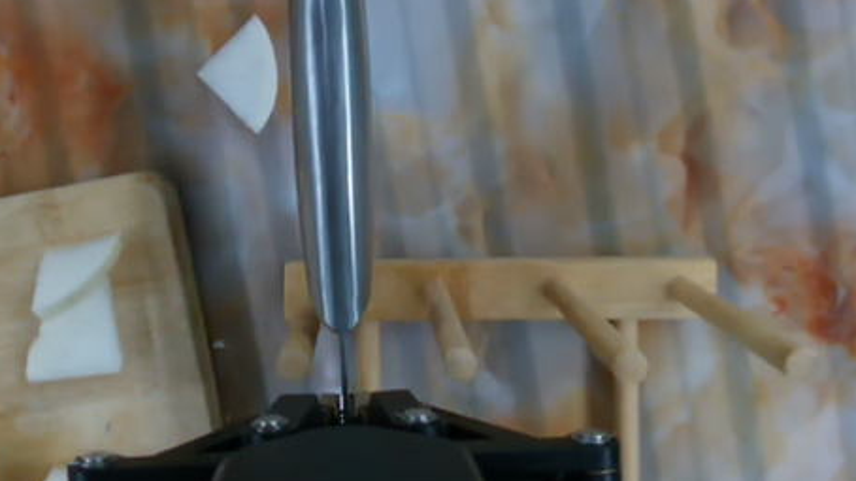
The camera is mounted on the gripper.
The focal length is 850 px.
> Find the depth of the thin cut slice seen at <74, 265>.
Its depth is about 30.4 centimetres.
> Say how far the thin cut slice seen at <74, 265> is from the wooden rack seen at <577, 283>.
Around 18.2 centimetres.
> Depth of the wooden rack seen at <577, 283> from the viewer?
Maybe 31.3 centimetres.
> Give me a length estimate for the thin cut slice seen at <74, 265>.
About 3.4 centimetres.
